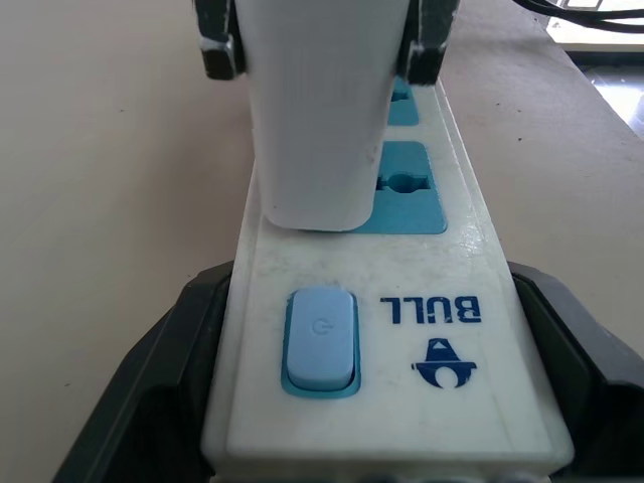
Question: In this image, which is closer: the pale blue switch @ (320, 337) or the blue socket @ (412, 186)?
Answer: the pale blue switch

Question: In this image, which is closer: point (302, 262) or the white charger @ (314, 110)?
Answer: the white charger @ (314, 110)

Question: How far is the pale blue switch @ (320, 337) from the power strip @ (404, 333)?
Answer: 1.6 centimeters

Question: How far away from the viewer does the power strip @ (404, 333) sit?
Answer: 7.4 centimeters

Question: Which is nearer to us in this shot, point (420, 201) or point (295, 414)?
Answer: point (295, 414)

